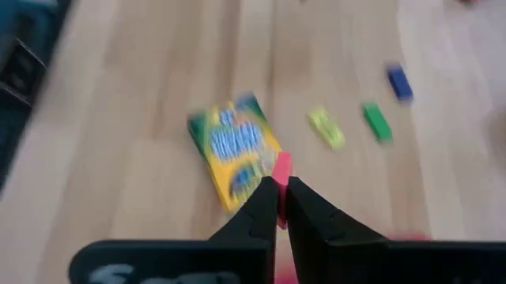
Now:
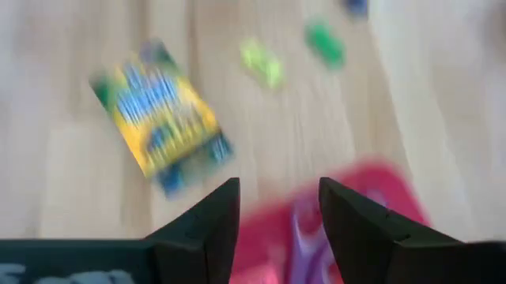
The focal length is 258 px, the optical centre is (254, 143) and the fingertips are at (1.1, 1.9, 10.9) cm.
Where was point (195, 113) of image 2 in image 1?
[276, 162]
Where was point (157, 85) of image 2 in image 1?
[246, 131]
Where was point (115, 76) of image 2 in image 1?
[212, 117]
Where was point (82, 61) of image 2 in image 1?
[171, 90]
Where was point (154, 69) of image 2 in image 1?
[245, 117]
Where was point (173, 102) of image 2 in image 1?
[258, 148]
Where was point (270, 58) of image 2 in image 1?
[334, 124]
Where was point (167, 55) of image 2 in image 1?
[259, 110]
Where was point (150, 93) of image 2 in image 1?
[239, 137]
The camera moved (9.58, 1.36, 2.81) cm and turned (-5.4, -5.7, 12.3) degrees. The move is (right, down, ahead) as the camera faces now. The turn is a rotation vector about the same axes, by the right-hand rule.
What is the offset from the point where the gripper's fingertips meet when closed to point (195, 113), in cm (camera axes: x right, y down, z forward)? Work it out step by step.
In image 1: (276, 162)
Lens distortion: small
Without the rotation = (276, 162) rotated by (5.4, 5.7, -12.3) degrees = (303, 130)
Disparity in x = 303 - 195 = 108 px
Pixels from centre = 303 - 254 = 49 px
Depth = (focal length × move right - pixels from centre × move ahead) / disparity = (258 × 9.58 - 49 × 2.81) / 108 = (2471.64 - 137.69) / 108 = 2333.95 / 108 = 21.6 cm
Right of the camera = (x - centre x) × depth / focal length = (195 - 254) × 21.6 / 258 = -4.9 cm
Down from the camera = (y - centre y) × depth / focal length = (113 - 143) × 21.6 / 258 = -2.5 cm
From the fingertips = (right, down, depth) - fingertips = (-4.9, -2.5, 21.6) - (1.1, 1.9, 10.9) = (-6.0, -4.4, 10.7) cm
Between the fingers? no
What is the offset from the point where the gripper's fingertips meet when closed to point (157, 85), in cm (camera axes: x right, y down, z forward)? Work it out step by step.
In image 1: (246, 131)
Lens distortion: small
Without the rotation = (246, 131) rotated by (5.4, 5.7, -12.3) degrees = (267, 106)
Disparity in x = 267 - 157 = 110 px
Pixels from centre = 267 - 254 = 13 px
Depth = (focal length × move right - pixels from centre × move ahead) / disparity = (258 × 9.58 - 13 × 2.81) / 110 = (2471.64 - 36.53) / 110 = 2435.11 / 110 = 22.1 cm
Right of the camera = (x - centre x) × depth / focal length = (157 - 254) × 22.1 / 258 = -8.3 cm
Down from the camera = (y - centre y) × depth / focal length = (85 - 143) × 22.1 / 258 = -5.0 cm
From the fingertips = (right, down, depth) - fingertips = (-8.3, -5.0, 22.1) - (1.1, 1.9, 10.9) = (-9.4, -6.9, 11.2) cm
Between the fingers? no
